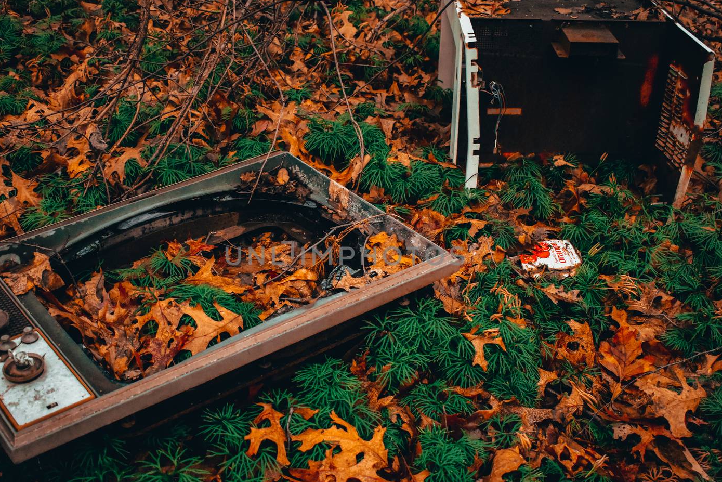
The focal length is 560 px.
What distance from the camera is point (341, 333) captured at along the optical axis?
2756 millimetres

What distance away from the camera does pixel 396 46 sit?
18.2ft

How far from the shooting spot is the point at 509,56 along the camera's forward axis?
3843 millimetres

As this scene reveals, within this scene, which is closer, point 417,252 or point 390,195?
point 417,252

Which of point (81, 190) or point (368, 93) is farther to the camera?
point (368, 93)

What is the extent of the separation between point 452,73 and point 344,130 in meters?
1.29

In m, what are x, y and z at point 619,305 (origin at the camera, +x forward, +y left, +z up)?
(3.43, -1.56, -0.39)

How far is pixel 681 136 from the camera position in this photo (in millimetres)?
3786

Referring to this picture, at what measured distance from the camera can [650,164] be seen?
4.25 m

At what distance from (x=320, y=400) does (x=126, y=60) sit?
3234 millimetres

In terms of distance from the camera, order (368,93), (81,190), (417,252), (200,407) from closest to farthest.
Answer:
(200,407) → (417,252) → (81,190) → (368,93)

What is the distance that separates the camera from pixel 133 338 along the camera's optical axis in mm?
2596

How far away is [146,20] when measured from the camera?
11.0 feet

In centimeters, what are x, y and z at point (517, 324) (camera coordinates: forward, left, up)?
(315, -88, -47)

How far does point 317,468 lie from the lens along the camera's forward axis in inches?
91.8

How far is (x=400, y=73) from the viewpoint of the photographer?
5321 millimetres

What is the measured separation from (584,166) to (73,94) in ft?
13.4

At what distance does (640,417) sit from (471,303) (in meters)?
1.01

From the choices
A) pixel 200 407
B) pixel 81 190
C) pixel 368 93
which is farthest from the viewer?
pixel 368 93

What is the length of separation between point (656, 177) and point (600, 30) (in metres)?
1.19

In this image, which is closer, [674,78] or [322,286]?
[322,286]

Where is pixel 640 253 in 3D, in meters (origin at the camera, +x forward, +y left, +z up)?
(3.81, -1.87, -0.09)

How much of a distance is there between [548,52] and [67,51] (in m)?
4.11
